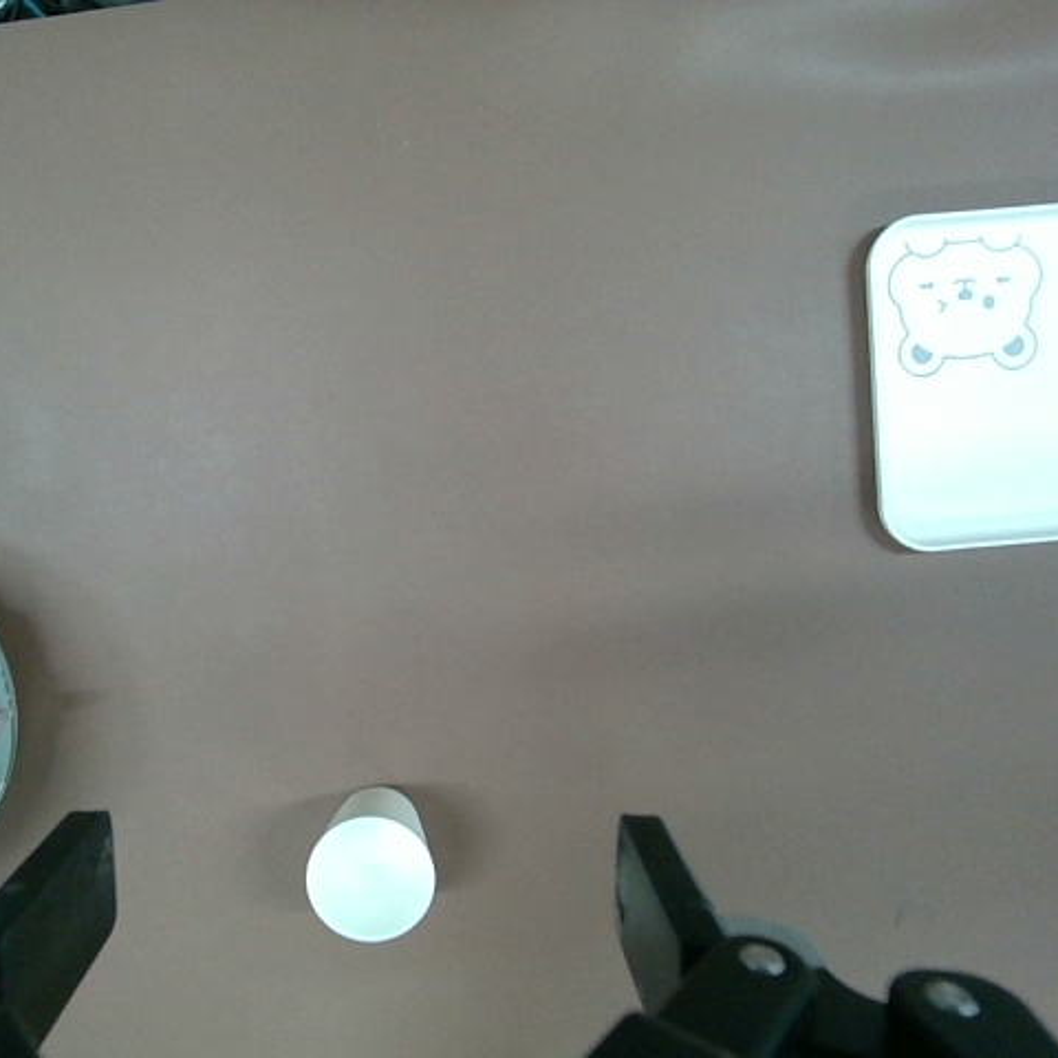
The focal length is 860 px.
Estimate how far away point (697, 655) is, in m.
0.58
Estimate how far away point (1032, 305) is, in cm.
56.6
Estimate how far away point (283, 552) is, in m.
0.58
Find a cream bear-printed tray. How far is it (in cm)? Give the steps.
Pixel: (992, 303)
Edges: (990, 209), (1006, 542)
Size in pixels = sqrt((1006 - 990)^2 + (542 - 209)^2) = 333 px
Actual size: about 22.1 cm
Distance from the camera = focal length * actual size / size in pixels = 860 * 22.1 / 333 = 57.1 cm
